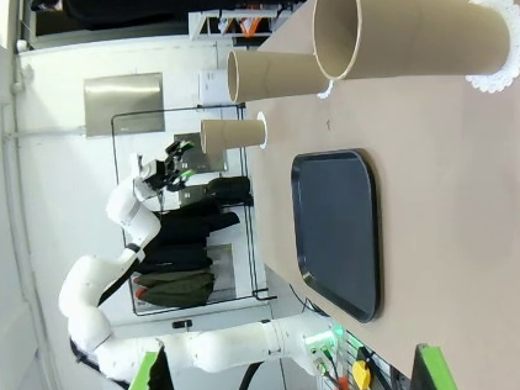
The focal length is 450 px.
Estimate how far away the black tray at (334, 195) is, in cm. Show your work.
True size ≈ 26.4 cm
Opposite edges: (331, 152), (343, 309)
Apparent size = sqrt((343 - 331)^2 + (309 - 152)^2) = 157 px
Distance from the camera = focal length * true size / apparent size = 450 * 26.4 / 157 = 75.7 cm
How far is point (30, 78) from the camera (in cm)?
391.4
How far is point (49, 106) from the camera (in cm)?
401.3
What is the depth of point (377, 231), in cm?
61.7
